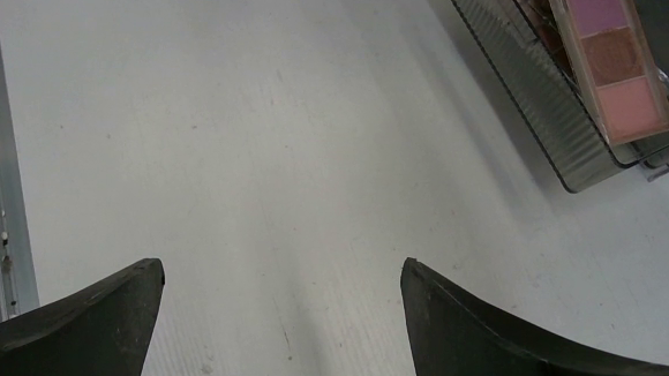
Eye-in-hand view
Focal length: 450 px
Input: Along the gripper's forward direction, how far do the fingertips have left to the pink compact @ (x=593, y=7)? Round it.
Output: approximately 19 cm
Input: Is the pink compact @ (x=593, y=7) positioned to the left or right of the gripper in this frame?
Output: right
